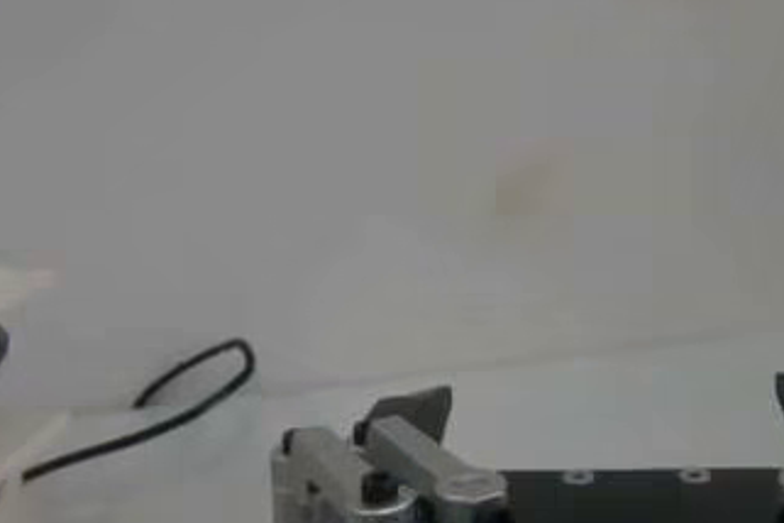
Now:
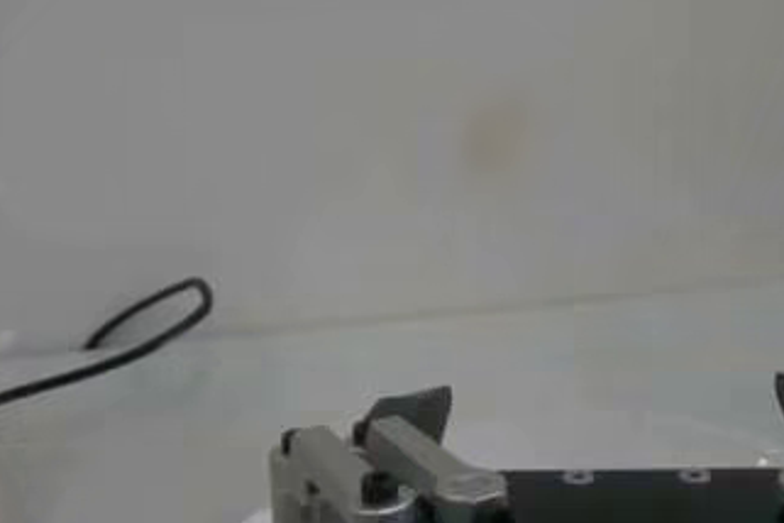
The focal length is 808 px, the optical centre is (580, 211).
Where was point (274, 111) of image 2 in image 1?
[311, 176]
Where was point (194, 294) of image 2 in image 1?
[236, 356]
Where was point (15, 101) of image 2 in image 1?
[68, 175]
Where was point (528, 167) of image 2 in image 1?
[558, 222]
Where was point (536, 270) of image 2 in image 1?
[568, 322]
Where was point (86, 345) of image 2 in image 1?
[135, 404]
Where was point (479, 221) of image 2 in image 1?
[512, 276]
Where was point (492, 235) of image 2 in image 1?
[524, 290]
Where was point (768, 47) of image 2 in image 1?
out of view
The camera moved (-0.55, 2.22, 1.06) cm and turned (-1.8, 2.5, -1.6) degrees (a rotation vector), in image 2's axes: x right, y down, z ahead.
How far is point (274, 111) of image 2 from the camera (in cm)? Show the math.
In image 1: (311, 176)
Lens distortion: small
Corrected for the turn = (311, 176) rotated by (1.8, -2.5, 1.6) degrees = (272, 142)
Parallax in y = 142 − 111 = 31 px
Pixels from centre = 142 − 211 = -69 px
Depth = (focal length × move down − pixels from centre × move ahead) ÷ parallax = (808 × 2.22 − (-69) × 1.06) ÷ 31 = (1793.76 − (-73.14)) ÷ 31 = 1866.9 ÷ 31 = 60.2 cm
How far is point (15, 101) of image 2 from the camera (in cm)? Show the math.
In image 1: (68, 175)
Lens distortion: small
Corrected for the turn = (68, 175) rotated by (1.8, -2.5, 1.6) degrees = (18, 133)
Parallax in y = 133 − 101 = 32 px
Pixels from centre = 133 − 211 = -78 px
Depth = (focal length × move down − pixels from centre × move ahead) ÷ parallax = (808 × 2.22 − (-78) × 1.06) ÷ 32 = (1793.76 − (-82.68)) ÷ 32 = 1876.44 ÷ 32 = 58.6 cm
